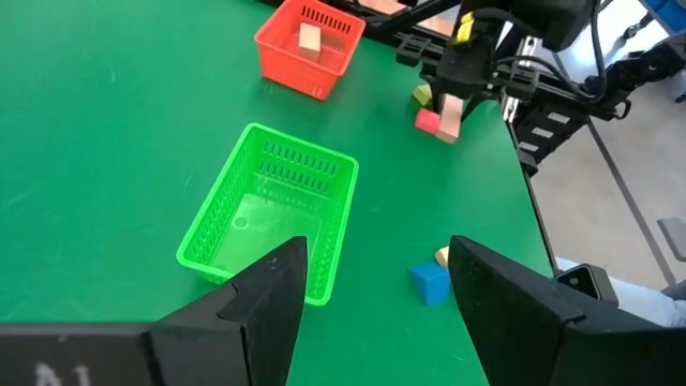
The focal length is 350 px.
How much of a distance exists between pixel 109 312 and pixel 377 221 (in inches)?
9.72

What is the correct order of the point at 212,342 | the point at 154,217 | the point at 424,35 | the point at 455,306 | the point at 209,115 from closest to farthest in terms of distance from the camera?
the point at 212,342 → the point at 154,217 → the point at 455,306 → the point at 209,115 → the point at 424,35

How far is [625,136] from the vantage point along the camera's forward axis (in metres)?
1.87

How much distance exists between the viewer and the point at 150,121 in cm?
35.8

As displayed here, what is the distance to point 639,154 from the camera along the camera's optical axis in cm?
180.2

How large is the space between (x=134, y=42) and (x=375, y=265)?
1.270ft

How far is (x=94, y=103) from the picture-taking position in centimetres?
35.0

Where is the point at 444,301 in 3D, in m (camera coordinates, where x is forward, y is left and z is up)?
(0.340, -0.097, -0.103)

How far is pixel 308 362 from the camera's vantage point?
0.898 feet

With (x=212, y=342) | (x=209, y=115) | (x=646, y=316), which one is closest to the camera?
(x=212, y=342)

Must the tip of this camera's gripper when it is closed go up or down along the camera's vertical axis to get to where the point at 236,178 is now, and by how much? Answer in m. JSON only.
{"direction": "up", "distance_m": 0.035}

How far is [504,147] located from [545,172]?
1.16 m

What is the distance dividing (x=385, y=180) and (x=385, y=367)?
20.1 cm

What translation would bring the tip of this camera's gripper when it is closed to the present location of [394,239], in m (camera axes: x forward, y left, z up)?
(0.256, -0.041, -0.026)

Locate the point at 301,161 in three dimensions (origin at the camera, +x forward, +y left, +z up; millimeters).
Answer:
(341, 43, 34)

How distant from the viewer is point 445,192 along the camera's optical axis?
0.43 m

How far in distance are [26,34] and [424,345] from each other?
1.706 feet

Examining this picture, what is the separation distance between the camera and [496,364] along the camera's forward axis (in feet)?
0.26

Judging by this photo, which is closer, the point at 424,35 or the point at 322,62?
the point at 322,62

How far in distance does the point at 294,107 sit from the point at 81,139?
22.2 cm

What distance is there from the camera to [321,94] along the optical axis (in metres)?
0.45

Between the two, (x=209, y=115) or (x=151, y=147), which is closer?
(x=151, y=147)

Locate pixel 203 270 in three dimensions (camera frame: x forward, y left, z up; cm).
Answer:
(23.8, 9.8, -5.1)

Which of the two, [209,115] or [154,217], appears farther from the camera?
[209,115]

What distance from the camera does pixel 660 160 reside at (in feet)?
6.04

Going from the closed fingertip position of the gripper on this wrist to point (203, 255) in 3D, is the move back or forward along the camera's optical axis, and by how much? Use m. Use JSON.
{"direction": "forward", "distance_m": 0.164}

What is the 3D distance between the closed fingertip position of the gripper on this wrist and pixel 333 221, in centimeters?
20.3
